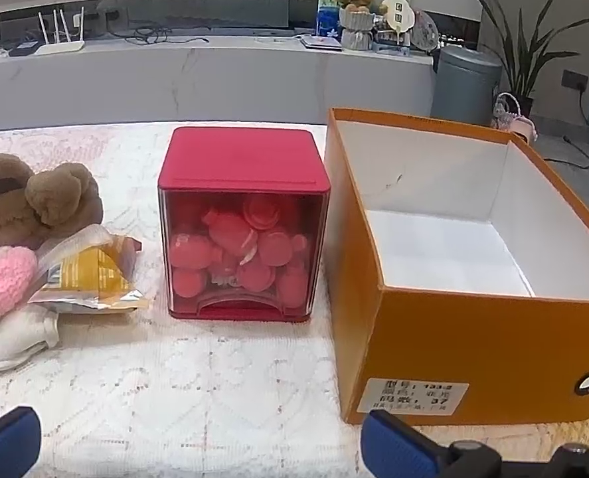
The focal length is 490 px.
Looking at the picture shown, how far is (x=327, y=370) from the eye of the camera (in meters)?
0.35

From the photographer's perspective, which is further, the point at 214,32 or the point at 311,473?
the point at 214,32

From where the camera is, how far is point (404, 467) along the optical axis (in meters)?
0.11

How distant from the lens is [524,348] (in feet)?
0.90

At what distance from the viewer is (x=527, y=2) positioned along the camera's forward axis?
1.85 m

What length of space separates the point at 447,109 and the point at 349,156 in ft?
4.56

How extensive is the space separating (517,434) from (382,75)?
1686mm

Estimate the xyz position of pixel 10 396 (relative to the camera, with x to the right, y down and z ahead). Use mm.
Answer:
(-193, 106, 289)

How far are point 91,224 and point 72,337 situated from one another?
9.8 cm

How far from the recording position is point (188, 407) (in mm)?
307

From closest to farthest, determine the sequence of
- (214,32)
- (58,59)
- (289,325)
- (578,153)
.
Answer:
1. (289,325)
2. (58,59)
3. (214,32)
4. (578,153)

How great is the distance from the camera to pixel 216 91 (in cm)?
179.0

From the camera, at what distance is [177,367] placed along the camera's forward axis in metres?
0.34

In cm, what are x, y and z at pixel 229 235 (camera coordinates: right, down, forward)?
(-4.5, -0.3, 34.8)

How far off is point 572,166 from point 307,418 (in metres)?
2.10

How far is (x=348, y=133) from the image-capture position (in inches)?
19.49

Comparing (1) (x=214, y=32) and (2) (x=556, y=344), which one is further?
(1) (x=214, y=32)

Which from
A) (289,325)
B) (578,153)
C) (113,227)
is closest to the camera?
(289,325)

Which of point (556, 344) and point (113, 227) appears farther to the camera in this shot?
point (113, 227)

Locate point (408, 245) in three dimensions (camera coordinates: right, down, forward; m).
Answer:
(0.115, 0.005, 0.495)

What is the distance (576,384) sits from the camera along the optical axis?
0.972 ft

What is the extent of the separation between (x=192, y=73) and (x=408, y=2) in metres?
0.93

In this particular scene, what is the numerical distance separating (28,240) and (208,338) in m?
0.17
